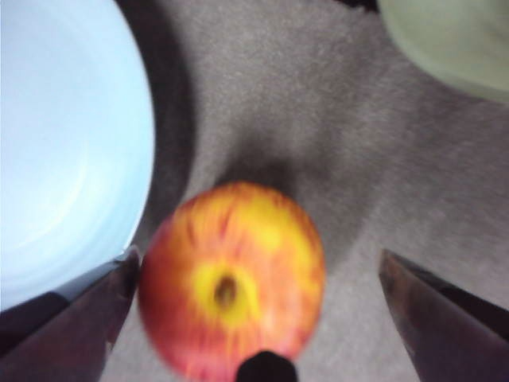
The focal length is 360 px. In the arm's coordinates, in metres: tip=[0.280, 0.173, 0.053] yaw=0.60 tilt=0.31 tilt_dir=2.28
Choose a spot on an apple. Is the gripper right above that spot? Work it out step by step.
Apple: pixel (231, 278)
Where the gripper would land: (260, 259)
Offset right in the picture ~ -0.009 m
Offset up in the picture ~ -0.002 m
Picture right, in the arm's axes = (cos(yaw), sin(yaw)) = (cos(0.60), sin(0.60)) = (0.825, 0.565)
Picture up, in the arm's axes = (-sin(yaw), cos(yaw)) = (-0.565, 0.825)
Move = offset right * picture right + offset up * picture up = -0.009 * (0.825, 0.565) + (-0.002) * (-0.565, 0.825) = (-0.006, -0.007) m
New position = tip + move = (0.280, 0.173) + (-0.006, -0.007) = (0.274, 0.166) m
Distance to move = sqrt((-0.006)**2 + (-0.007)**2) = 0.009 m
Lined up (within 0.02 m)? 0.009 < 0.02, so yes
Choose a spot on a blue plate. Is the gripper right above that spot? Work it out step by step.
Blue plate: pixel (64, 142)
Where the gripper would land: (260, 259)
Offset right in the picture ~ -0.097 m
Offset up in the picture ~ 0.044 m
Picture right, in the arm's axes = (cos(yaw), sin(yaw)) = (cos(0.60), sin(0.60)) = (0.825, 0.565)
Picture up, in the arm's axes = (-sin(yaw), cos(yaw)) = (-0.565, 0.825)
Move = offset right * picture right + offset up * picture up = -0.097 * (0.825, 0.565) + 0.044 * (-0.565, 0.825) = (-0.105, -0.019) m
New position = tip + move = (0.280, 0.173) + (-0.105, -0.019) = (0.175, 0.154) m
Distance to move = sqrt((-0.105)**2 + (-0.019)**2) = 0.107 m
Lined up (within 0.02 m)? 0.107 >= 0.02, so no
